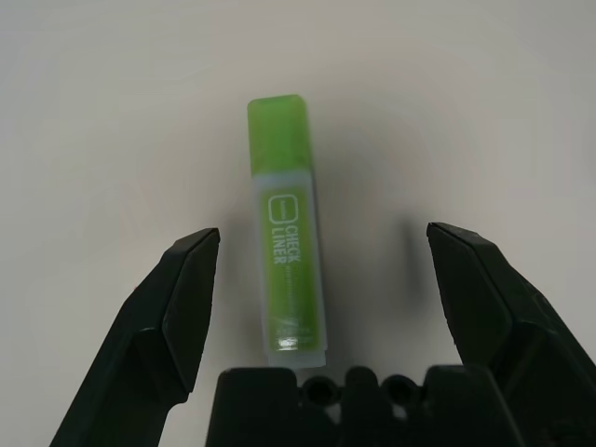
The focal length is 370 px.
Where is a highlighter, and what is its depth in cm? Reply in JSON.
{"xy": [290, 233], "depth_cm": 14.6}
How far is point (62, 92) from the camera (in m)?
0.181
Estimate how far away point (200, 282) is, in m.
0.105
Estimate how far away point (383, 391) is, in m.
0.060
